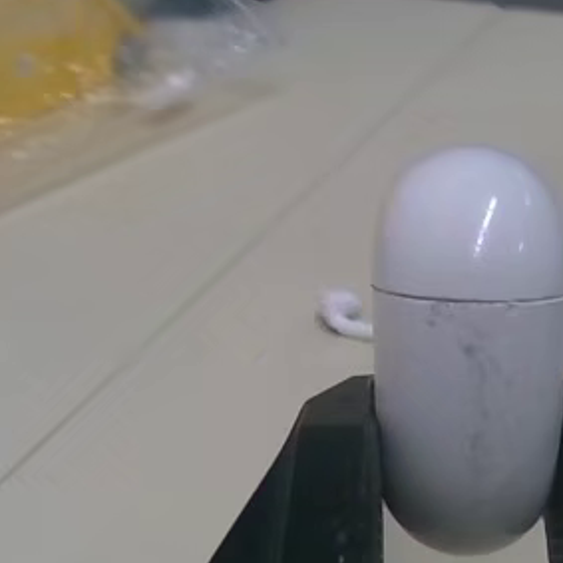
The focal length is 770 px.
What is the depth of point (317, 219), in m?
0.35
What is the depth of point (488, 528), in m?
0.08
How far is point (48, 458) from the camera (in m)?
0.23
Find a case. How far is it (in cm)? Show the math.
Pixel: (472, 355)
Endpoints: (472, 148), (472, 554)
Size in pixels = 554 - 148 = 406 px
Real size ~ 4.1 cm
Distance from the camera = focal length * real size / size in pixels = 770 * 4.1 / 406 = 7.8 cm
